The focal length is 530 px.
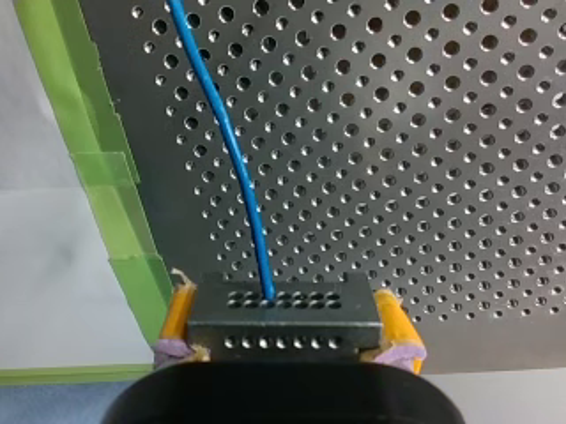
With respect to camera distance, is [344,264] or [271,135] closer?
[271,135]

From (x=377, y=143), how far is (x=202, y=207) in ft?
0.424

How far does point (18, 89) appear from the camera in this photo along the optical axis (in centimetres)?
34.0

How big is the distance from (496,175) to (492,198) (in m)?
0.017

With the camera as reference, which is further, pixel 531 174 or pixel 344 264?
pixel 344 264

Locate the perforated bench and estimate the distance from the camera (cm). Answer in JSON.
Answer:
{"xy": [476, 133], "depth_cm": 32.6}

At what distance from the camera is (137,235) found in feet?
1.296

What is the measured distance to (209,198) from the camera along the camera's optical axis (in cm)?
37.1

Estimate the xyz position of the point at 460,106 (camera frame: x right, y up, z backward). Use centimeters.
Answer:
(10.5, 6.2, -31.7)

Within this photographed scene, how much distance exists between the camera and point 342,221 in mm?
373

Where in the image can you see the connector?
(280,306)

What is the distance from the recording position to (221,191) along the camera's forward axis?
36.7 centimetres

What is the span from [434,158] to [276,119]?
0.340 feet

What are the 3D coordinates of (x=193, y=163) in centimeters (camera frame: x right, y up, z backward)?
(-6.0, 3.3, -36.0)

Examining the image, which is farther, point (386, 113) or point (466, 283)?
point (466, 283)

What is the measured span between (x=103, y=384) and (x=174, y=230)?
0.275 m

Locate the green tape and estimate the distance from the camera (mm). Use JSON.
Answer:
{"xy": [107, 181], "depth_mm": 370}

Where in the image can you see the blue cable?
(232, 151)

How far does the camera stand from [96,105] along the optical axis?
33.8 centimetres

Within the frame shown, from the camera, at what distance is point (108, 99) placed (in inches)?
13.18

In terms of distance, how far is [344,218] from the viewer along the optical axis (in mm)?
371
